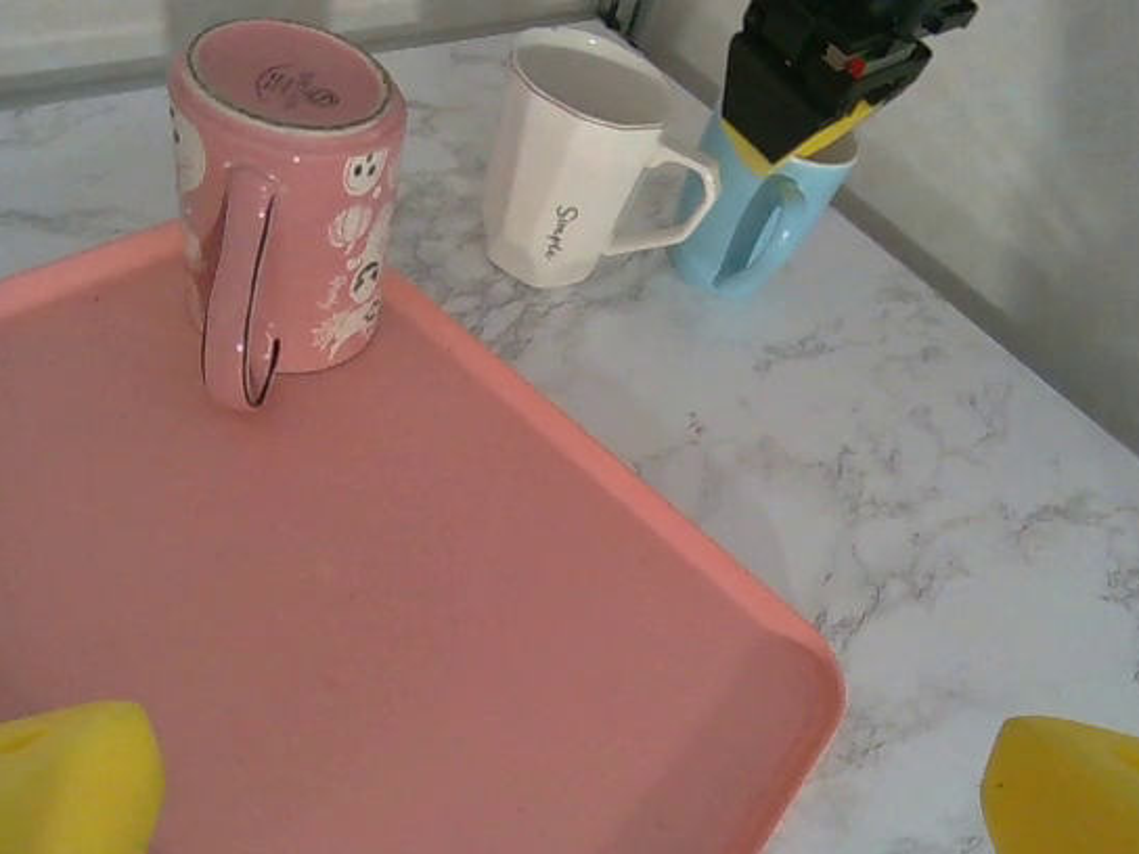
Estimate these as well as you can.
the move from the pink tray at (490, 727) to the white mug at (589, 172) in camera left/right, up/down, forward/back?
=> right by 3.9 centimetres, up by 23.9 centimetres and forward by 8.2 centimetres
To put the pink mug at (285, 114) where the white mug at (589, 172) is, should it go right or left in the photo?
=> right
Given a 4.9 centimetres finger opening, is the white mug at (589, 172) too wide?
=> yes
